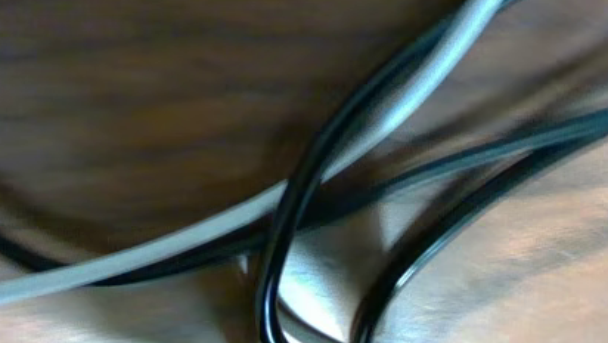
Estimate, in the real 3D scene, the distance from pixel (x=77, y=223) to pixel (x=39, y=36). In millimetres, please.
29 mm or so.

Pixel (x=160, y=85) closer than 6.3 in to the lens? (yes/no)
yes

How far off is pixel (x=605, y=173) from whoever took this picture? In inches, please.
I'd estimate 3.6 in.

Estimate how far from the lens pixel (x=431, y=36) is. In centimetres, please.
Maybe 7.3 cm.

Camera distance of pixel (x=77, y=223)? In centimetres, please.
Roughly 7.7 cm from the viewpoint.

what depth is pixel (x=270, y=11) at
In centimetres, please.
About 6.8 cm.

